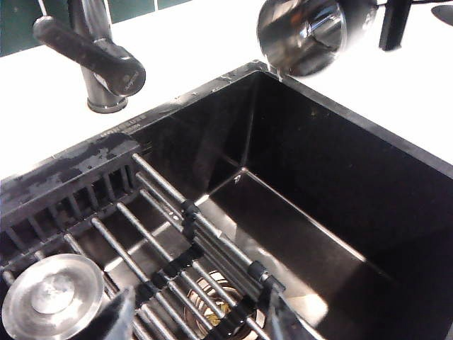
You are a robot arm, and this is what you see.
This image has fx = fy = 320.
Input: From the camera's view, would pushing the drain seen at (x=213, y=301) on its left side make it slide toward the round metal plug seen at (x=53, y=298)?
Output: No.
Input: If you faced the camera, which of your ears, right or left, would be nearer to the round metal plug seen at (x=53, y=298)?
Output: Right.
